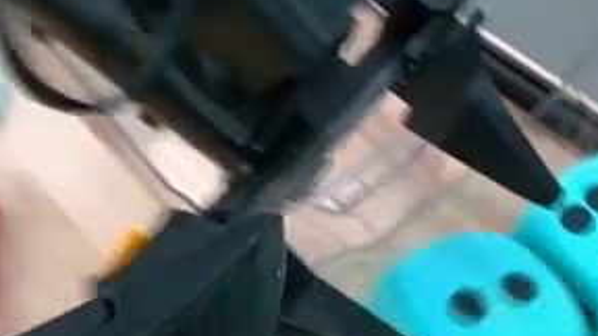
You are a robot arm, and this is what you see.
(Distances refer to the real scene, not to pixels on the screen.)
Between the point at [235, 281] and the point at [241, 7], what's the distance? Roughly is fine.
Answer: 11 cm
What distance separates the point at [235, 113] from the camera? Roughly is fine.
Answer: 22 cm
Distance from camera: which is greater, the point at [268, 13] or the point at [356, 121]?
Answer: the point at [356, 121]
